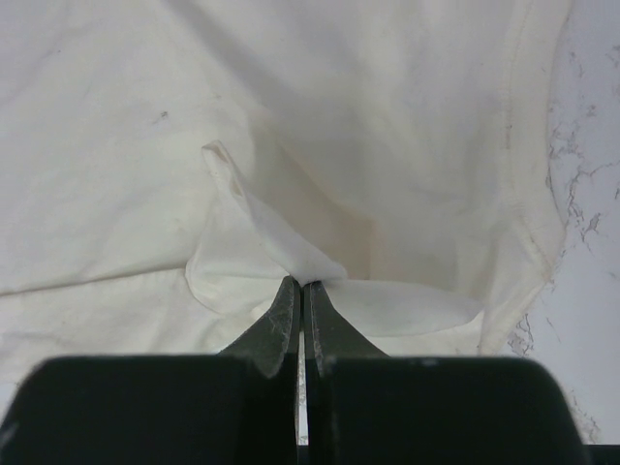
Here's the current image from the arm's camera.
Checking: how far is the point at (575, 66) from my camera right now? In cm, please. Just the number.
21.9

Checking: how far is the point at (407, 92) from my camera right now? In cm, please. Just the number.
23.4

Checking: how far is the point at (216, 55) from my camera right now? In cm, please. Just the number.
24.3

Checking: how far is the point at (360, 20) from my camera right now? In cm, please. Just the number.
22.7

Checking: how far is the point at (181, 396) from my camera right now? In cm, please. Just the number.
3.2

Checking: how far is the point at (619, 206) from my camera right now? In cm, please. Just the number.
23.5

